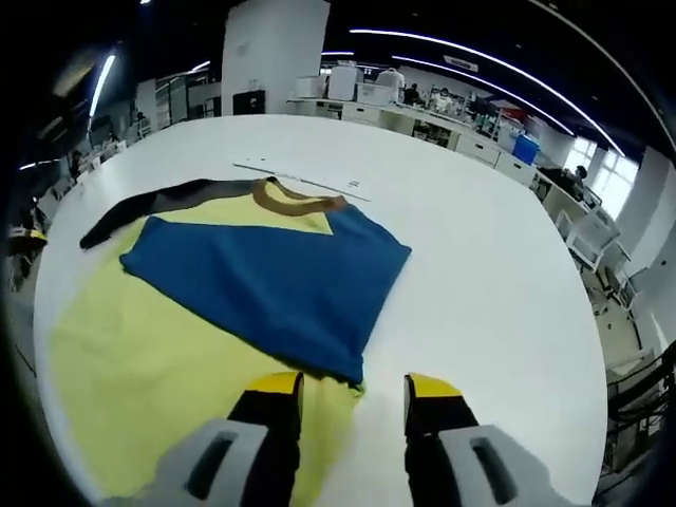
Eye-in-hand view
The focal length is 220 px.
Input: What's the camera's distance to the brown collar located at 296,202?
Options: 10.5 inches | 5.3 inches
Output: 10.5 inches
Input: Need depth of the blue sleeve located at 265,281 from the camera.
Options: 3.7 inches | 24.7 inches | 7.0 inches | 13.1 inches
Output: 7.0 inches
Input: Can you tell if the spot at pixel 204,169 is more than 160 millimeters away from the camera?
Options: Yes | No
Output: Yes
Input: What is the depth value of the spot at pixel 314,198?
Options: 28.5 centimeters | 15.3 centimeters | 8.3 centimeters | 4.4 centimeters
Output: 28.5 centimeters
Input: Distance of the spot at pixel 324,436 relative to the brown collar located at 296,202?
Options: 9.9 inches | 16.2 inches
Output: 9.9 inches
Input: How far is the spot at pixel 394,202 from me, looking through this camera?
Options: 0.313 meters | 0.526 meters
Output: 0.313 meters
